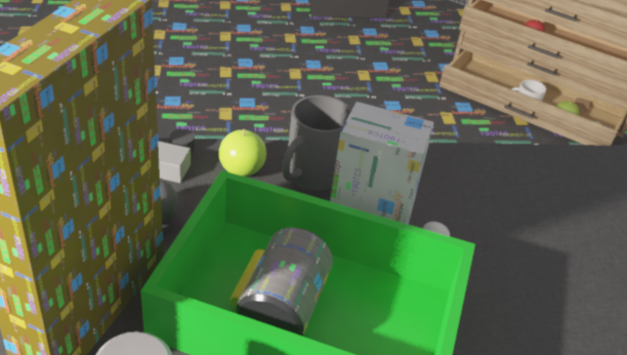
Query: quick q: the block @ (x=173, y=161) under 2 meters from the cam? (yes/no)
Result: yes
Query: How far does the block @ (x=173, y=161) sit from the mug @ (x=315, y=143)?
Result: roughly 0.185 meters
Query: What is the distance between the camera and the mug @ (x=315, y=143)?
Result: roughly 0.910 meters
